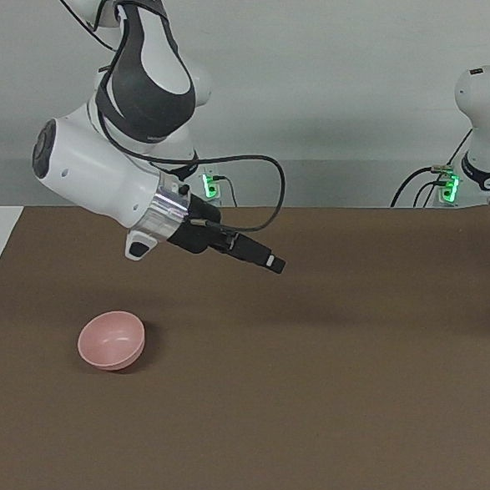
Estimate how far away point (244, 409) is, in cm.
93.1
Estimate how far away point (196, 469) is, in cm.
86.6
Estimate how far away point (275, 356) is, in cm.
99.5
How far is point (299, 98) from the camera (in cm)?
172.8
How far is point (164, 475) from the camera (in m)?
0.861
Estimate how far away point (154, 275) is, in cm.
110.9
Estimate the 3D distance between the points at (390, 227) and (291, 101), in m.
0.769
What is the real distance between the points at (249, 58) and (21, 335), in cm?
108.2
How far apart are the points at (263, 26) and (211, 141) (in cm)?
46.2
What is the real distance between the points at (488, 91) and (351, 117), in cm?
71.8
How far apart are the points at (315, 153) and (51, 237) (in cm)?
103.6
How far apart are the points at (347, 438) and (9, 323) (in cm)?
71.3
